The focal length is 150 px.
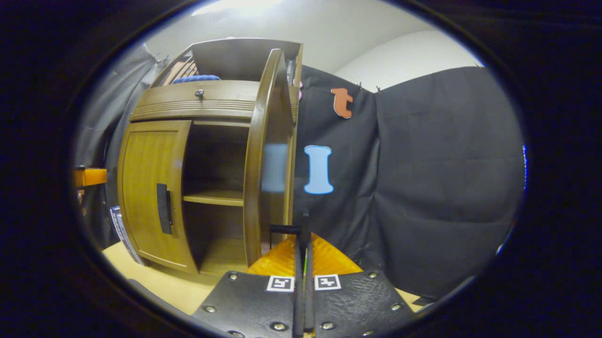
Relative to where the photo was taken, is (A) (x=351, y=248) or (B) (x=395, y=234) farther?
(A) (x=351, y=248)

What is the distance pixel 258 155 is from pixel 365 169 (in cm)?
92.7

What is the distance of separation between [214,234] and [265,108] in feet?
2.218

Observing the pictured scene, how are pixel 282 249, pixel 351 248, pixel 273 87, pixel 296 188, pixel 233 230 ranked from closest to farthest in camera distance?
pixel 282 249
pixel 273 87
pixel 233 230
pixel 296 188
pixel 351 248

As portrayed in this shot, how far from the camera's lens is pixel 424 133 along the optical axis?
676 mm

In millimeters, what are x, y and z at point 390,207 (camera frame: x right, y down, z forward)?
(576, 258, 840)

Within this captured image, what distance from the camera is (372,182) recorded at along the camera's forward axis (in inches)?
36.99

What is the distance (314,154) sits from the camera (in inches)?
31.33

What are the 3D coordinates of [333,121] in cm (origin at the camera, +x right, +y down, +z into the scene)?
(19.3, -36.0, 86.7)

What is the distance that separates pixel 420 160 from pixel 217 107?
1.010 m

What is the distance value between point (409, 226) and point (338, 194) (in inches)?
20.61

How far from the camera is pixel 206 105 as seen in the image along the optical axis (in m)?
0.288

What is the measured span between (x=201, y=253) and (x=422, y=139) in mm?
1276

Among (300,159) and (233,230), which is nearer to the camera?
(233,230)

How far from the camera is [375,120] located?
39.38 inches

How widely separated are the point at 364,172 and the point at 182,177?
952mm

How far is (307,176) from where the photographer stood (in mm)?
775

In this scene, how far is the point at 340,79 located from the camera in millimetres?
925

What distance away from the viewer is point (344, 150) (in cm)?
87.4

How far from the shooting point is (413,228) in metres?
0.658

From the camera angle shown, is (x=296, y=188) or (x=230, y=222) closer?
(x=230, y=222)

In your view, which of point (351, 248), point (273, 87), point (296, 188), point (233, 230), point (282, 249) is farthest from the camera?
point (351, 248)

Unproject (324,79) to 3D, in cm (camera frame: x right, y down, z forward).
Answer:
(16.0, -74.4, 86.3)
